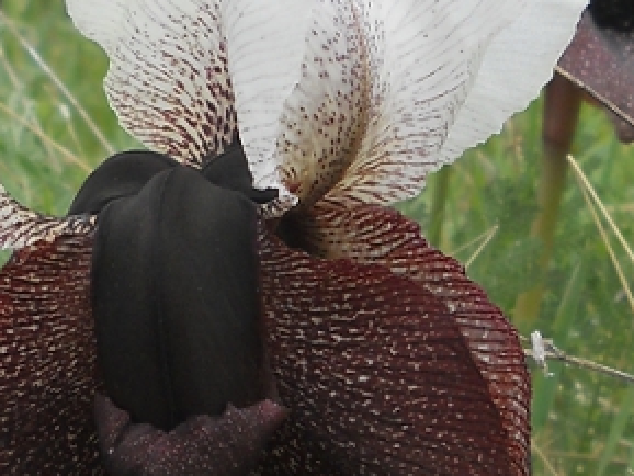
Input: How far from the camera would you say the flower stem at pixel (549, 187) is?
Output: 0.466 m
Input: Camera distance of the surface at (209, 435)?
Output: 0.274 m
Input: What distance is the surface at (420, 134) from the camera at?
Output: 0.300 m
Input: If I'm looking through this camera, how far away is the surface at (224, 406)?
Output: 0.276 m
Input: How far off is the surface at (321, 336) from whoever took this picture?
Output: 0.281 m
